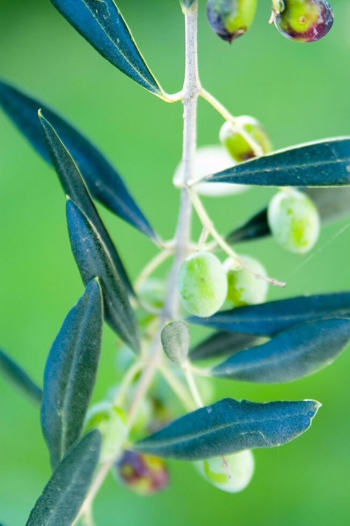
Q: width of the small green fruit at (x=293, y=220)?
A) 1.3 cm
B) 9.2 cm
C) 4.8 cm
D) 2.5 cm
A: A
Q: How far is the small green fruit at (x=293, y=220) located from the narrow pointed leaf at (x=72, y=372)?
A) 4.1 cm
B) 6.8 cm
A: B
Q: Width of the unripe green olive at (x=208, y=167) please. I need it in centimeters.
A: 1.6 cm.
